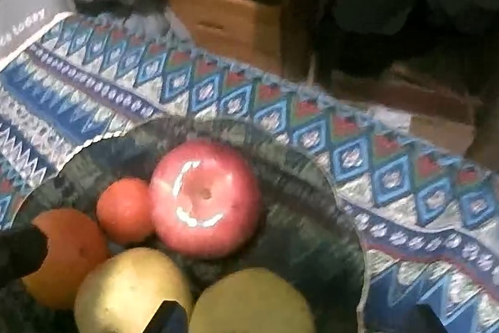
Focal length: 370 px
Query: With y measured upward from the image's bottom edge, is the y of the yellow fruit seen at (130,301) less than the y of the red apple?
Result: Yes.
Query: If the photo were flipped horizontally, which side would the yellow fruit seen at (130,301) be on, right or left?
Result: Right.
Query: Someone behind the camera has a finger on the red apple. Should I tell them to slide it left or right to reach the yellow fruit seen at (130,301)?
Result: Left.
Query: Taking max over x of the image's centre point and the dark patterned plate seen at (341,247), which would be picked, the centre or the object?
Result: The object.
